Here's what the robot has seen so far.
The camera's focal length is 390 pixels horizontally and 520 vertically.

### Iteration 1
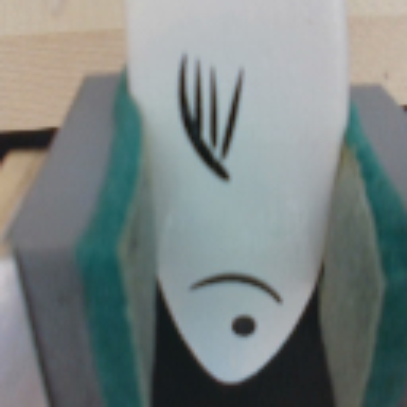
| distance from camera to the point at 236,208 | 7 centimeters |
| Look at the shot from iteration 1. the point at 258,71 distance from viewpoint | 6 centimeters |

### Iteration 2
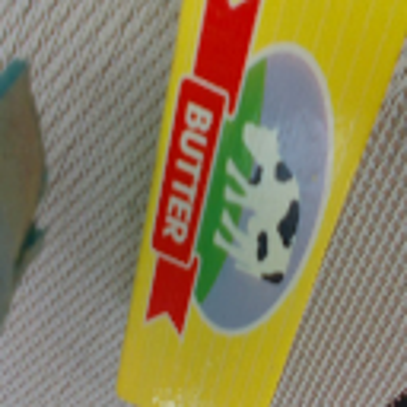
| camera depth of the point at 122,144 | 11 centimeters |
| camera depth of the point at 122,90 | 10 centimeters |
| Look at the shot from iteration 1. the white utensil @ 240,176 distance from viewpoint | 7 centimeters |
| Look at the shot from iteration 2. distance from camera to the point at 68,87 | 10 centimeters |
